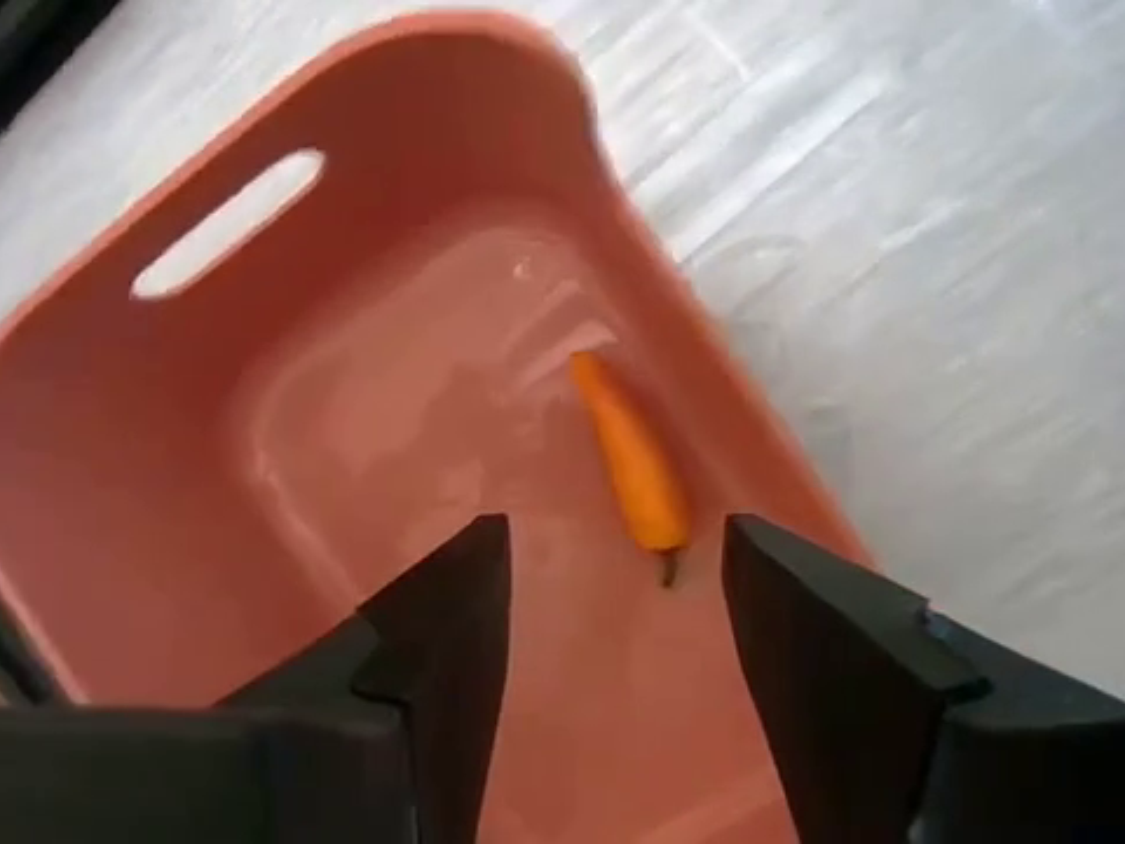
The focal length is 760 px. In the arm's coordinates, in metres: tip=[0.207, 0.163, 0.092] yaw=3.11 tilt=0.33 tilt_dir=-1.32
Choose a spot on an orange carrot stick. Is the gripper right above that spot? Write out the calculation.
Orange carrot stick: at (648, 488)
Where the gripper would land: (620, 495)
Error right in the image ~ 0.007 m
Error up in the image ~ 0.002 m
Image right, in the arm's axes = (cos(yaw), sin(yaw)) = (cos(3.11), sin(3.11)) = (-1.000, 0.032)
Image up, in the arm's axes = (-sin(yaw), cos(yaw)) = (-0.032, -1.000)
Move = error right * image right + error up * image up = 0.007 * (-1.000, 0.032) + 0.002 * (-0.032, -1.000) = (-0.007, -0.002) m
Goal = tip + move = (0.207, 0.163) + (-0.007, -0.002) = (0.200, 0.161) m
Length of the move = sqrt((-0.007)**2 + (-0.002)**2) = 0.007 m
Lined up (within 0.02 m)? 0.007 < 0.02, so yes
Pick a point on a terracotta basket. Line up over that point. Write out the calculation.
Terracotta basket: at (237, 437)
Where the gripper would land: (620, 495)
Error right in the image ~ -0.107 m
Error up in the image ~ 0.014 m
Image right, in the arm's axes = (cos(yaw), sin(yaw)) = (cos(3.11), sin(3.11)) = (-1.000, 0.032)
Image up, in the arm's axes = (-sin(yaw), cos(yaw)) = (-0.032, -1.000)
Move = error right * image right + error up * image up = -0.107 * (-1.000, 0.032) + 0.014 * (-0.032, -1.000) = (0.107, -0.017) m
Goal = tip + move = (0.207, 0.163) + (0.107, -0.017) = (0.314, 0.146) m
Length of the move = sqrt(0.107**2 + (-0.017)**2) = 0.108 m
Already lined up (within 0.02 m)? 0.108 >= 0.02, so no
